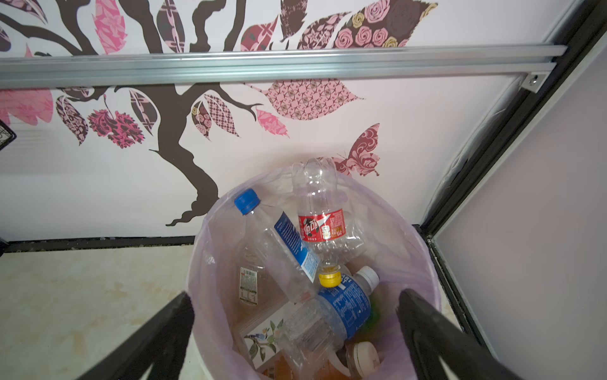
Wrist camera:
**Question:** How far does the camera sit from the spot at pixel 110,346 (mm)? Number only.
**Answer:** 424

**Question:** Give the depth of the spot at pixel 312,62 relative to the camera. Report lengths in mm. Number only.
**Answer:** 308

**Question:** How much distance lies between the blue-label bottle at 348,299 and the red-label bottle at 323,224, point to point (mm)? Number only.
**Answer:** 99

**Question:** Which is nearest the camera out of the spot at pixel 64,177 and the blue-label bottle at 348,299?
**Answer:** blue-label bottle at 348,299

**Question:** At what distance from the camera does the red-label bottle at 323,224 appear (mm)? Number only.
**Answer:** 267

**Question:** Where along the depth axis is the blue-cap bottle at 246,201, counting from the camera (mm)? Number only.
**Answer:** 285

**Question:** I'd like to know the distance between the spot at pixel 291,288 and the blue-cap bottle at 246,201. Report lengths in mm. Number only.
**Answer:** 131

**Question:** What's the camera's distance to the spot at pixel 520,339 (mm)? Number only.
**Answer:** 405

